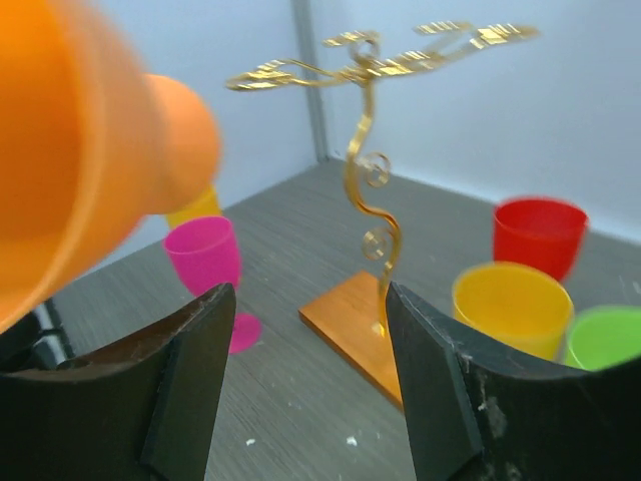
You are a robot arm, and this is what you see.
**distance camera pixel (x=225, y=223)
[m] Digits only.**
0.480

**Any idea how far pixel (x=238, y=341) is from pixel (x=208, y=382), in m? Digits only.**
0.434

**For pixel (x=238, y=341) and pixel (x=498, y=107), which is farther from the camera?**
pixel (x=498, y=107)

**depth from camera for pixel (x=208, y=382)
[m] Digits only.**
0.116

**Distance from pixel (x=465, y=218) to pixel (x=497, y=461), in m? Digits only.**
0.680

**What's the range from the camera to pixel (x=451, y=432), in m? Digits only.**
0.080

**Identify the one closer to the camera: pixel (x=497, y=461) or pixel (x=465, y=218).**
pixel (x=497, y=461)

